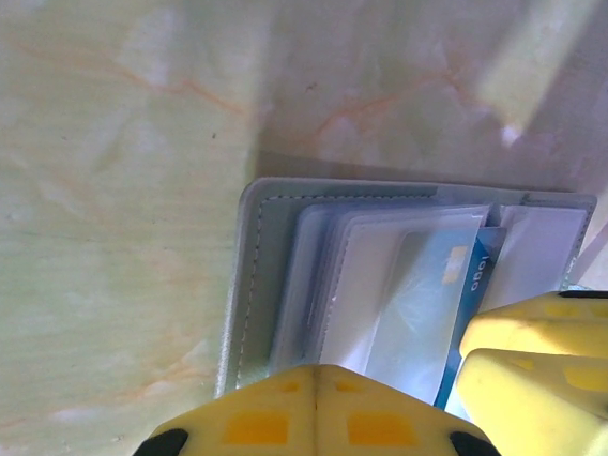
distance from camera to point <207, 24> - 68 mm
point <132, 173> depth from viewpoint - 70 mm
Euclidean point <393, 290>–point <132, 173> - 64 mm
point <542, 80> z-depth - 127 mm
